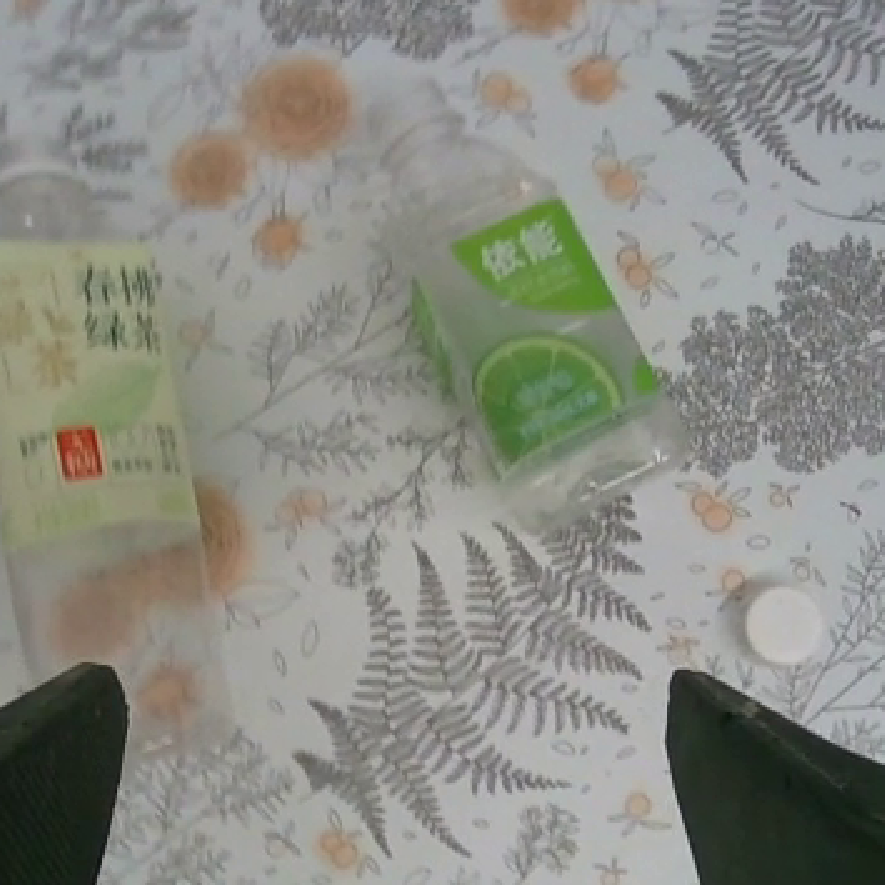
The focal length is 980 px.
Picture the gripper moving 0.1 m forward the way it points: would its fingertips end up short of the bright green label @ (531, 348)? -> yes
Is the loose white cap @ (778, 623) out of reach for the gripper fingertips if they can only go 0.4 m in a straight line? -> no
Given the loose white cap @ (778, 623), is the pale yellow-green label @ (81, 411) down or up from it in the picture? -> up
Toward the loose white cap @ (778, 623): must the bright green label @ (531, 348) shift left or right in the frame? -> right
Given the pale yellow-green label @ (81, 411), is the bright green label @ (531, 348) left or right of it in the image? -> right
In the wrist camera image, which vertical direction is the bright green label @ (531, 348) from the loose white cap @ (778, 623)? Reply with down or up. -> up
